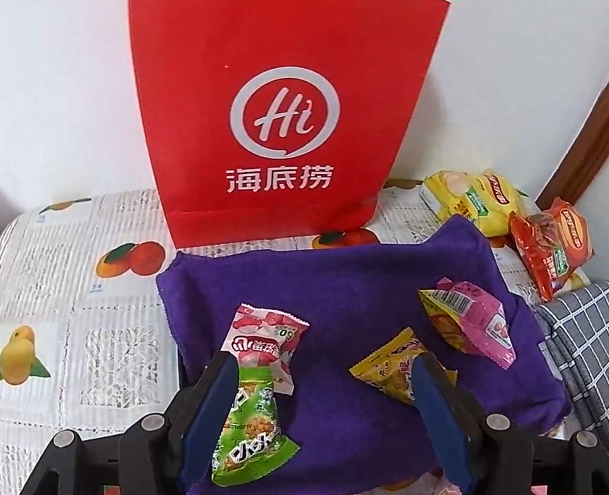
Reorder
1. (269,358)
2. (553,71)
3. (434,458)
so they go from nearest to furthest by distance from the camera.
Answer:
(434,458) → (269,358) → (553,71)

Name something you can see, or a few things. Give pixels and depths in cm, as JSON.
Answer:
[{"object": "purple towel", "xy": [342, 276], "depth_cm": 31.6}, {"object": "yellow triangular packet", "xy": [386, 372], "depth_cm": 24.1}, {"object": "pink-and-yellow packet", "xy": [468, 323], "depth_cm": 24.2}, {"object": "orange-red bag", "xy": [551, 244], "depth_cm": 34.1}, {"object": "red paper bag", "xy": [282, 106], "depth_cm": 22.7}, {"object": "green packet", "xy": [251, 436], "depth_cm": 18.7}]

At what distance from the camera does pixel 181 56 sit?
179 mm

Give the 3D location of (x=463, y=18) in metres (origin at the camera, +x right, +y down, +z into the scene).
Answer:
(0.178, -0.274, 0.279)

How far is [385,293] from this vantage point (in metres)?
0.32

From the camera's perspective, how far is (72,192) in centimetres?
36.1

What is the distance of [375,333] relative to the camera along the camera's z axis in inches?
11.37

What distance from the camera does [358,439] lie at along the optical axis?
0.729 feet

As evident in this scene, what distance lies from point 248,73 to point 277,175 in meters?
0.10

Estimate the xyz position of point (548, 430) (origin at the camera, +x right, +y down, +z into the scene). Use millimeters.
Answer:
(249, 183, 225)

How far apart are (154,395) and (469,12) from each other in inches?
19.95

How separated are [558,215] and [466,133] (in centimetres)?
18.4

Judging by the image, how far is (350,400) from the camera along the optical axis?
0.24 metres

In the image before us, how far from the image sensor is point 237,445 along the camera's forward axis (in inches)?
7.07

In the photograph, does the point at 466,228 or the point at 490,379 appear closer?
the point at 490,379

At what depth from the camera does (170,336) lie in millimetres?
267

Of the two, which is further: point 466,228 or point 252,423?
point 466,228

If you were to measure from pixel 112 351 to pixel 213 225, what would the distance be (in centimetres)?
15.8
